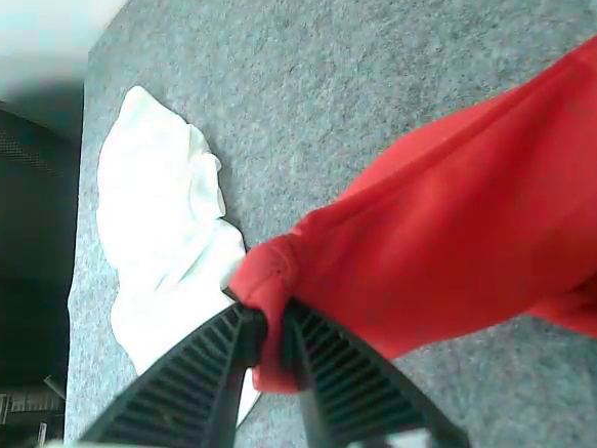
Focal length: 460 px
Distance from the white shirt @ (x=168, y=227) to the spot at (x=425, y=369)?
20 cm

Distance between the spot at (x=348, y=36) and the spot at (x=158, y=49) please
24 cm

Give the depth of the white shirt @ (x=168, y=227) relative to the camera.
31 cm

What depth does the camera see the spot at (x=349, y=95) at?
25 cm

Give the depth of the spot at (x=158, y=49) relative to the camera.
43 cm

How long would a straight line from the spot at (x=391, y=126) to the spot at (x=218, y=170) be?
14 cm

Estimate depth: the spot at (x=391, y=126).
23 cm

